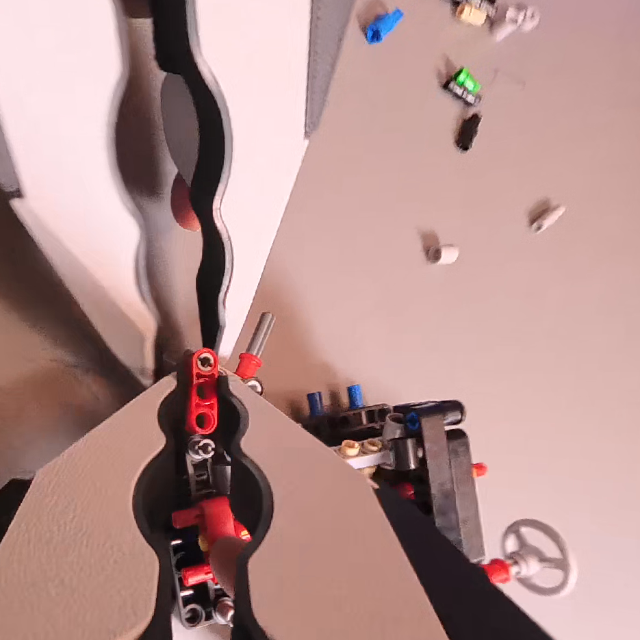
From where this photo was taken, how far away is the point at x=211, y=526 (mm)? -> Approx. 139 mm
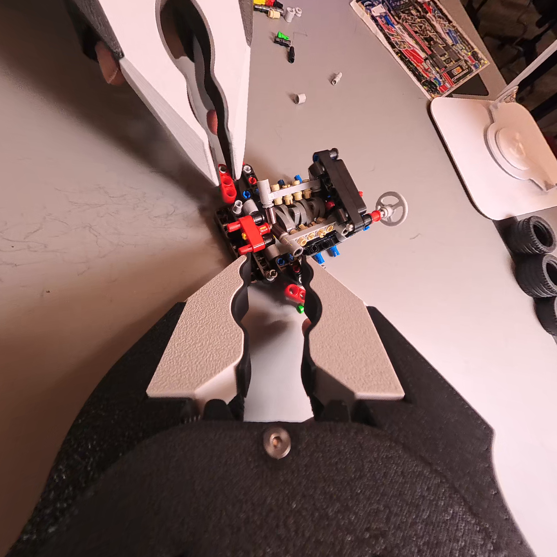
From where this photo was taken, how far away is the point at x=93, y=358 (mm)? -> Approx. 126 mm
